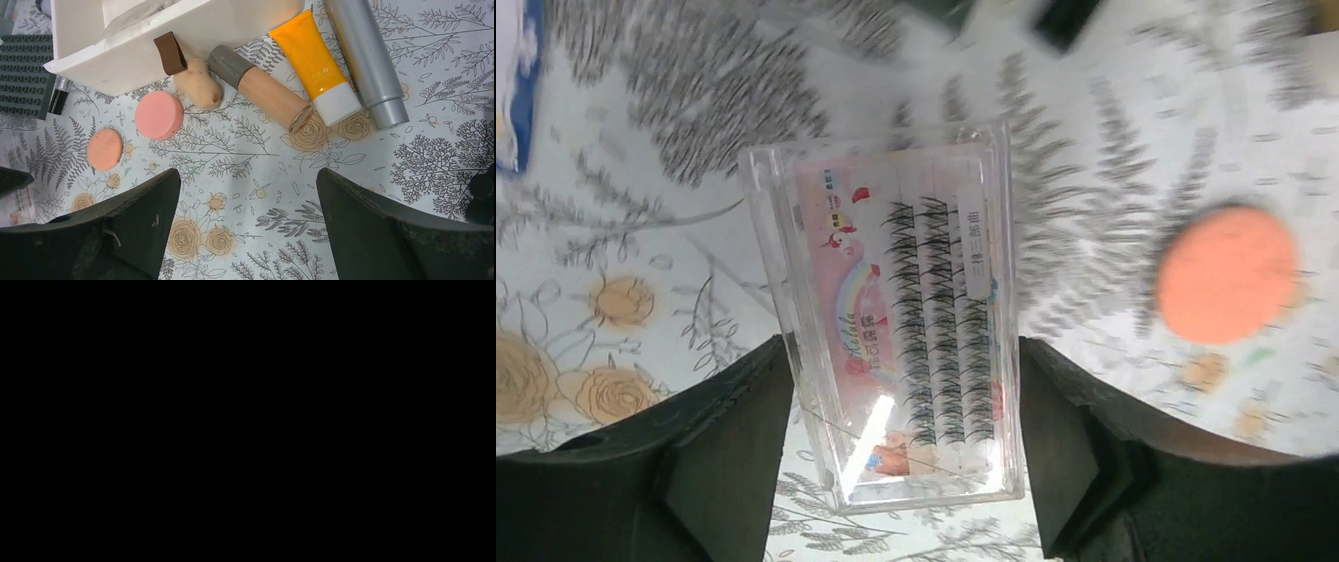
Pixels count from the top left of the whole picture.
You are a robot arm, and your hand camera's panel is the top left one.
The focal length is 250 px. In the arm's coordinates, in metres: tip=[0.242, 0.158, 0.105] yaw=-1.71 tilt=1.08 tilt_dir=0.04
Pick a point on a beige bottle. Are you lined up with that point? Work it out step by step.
Beige bottle: pixel (265, 96)
Going straight down, the gripper lands at: (282, 179)
Offset right in the picture: about -0.007 m
Offset up in the picture: about 0.075 m
Picture right, in the arm's axes = (cos(yaw), sin(yaw)) = (cos(-1.71), sin(-1.71)) = (-0.139, -0.990)
Picture up, in the arm's axes = (-sin(yaw), cos(yaw)) = (0.990, -0.139)
Move = offset right * picture right + offset up * picture up = -0.007 * (-0.139, -0.990) + 0.075 * (0.990, -0.139) = (0.075, -0.003) m
New position = tip + move = (0.242, 0.158) + (0.075, -0.003) = (0.317, 0.155) m
Length of the move = sqrt(0.075^2 + (-0.003)^2) = 0.075 m
Lined up (within 0.02 m)? 0.075 >= 0.02, so no
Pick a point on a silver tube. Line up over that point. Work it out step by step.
Silver tube: pixel (366, 58)
Going straight down, the gripper lands at: (282, 179)
Offset right in the picture: about 0.080 m
Offset up in the picture: about 0.098 m
Picture right, in the arm's axes = (cos(yaw), sin(yaw)) = (cos(-1.71), sin(-1.71)) = (-0.139, -0.990)
Picture up, in the arm's axes = (-sin(yaw), cos(yaw)) = (0.990, -0.139)
Move = offset right * picture right + offset up * picture up = 0.080 * (-0.139, -0.990) + 0.098 * (0.990, -0.139) = (0.086, -0.093) m
New position = tip + move = (0.242, 0.158) + (0.086, -0.093) = (0.328, 0.065) m
Length of the move = sqrt(0.086^2 + (-0.093)^2) = 0.127 m
Lined up before the move (within 0.02 m)? 0.127 >= 0.02, so no
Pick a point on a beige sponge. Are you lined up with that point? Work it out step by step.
Beige sponge: pixel (198, 85)
Going straight down, the gripper lands at: (282, 179)
Offset right in the picture: about -0.074 m
Offset up in the picture: about 0.092 m
Picture right, in the arm's axes = (cos(yaw), sin(yaw)) = (cos(-1.71), sin(-1.71)) = (-0.139, -0.990)
Picture up, in the arm's axes = (-sin(yaw), cos(yaw)) = (0.990, -0.139)
Move = offset right * picture right + offset up * picture up = -0.074 * (-0.139, -0.990) + 0.092 * (0.990, -0.139) = (0.101, 0.060) m
New position = tip + move = (0.242, 0.158) + (0.101, 0.060) = (0.343, 0.218) m
Length of the move = sqrt(0.101^2 + 0.060^2) = 0.117 m
Lined up (within 0.02 m)? 0.117 >= 0.02, so no
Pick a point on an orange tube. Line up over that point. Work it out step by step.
Orange tube: pixel (314, 58)
Going straight down, the gripper lands at: (282, 179)
Offset right in the picture: about 0.037 m
Offset up in the picture: about 0.109 m
Picture right, in the arm's axes = (cos(yaw), sin(yaw)) = (cos(-1.71), sin(-1.71)) = (-0.139, -0.990)
Picture up, in the arm's axes = (-sin(yaw), cos(yaw)) = (0.990, -0.139)
Move = offset right * picture right + offset up * picture up = 0.037 * (-0.139, -0.990) + 0.109 * (0.990, -0.139) = (0.103, -0.052) m
New position = tip + move = (0.242, 0.158) + (0.103, -0.052) = (0.345, 0.106) m
Length of the move = sqrt(0.103^2 + (-0.052)^2) = 0.115 m
Lined up before the move (within 0.02 m)? 0.115 >= 0.02, so no
